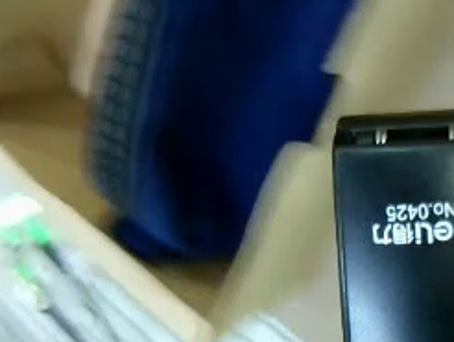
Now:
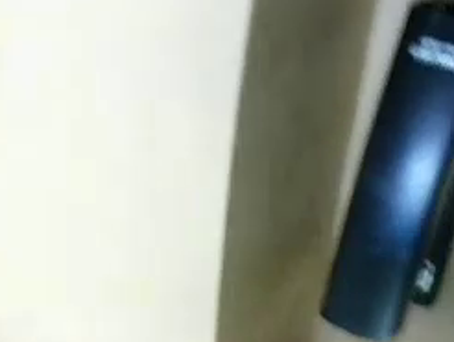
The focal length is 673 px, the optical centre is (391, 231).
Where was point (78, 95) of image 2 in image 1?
out of view
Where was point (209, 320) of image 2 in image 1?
out of view
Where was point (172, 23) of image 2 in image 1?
out of view
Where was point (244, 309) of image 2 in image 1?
out of view
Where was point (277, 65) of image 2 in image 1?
out of view
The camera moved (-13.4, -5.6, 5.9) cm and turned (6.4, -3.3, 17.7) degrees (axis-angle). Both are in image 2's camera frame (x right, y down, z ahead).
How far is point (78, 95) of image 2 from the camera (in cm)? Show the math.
In image 1: out of view, so can't triangulate
Estimated depth: about 19.4 cm
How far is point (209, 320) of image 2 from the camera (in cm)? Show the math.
In image 1: out of view, so can't triangulate
Estimated depth: about 20.7 cm
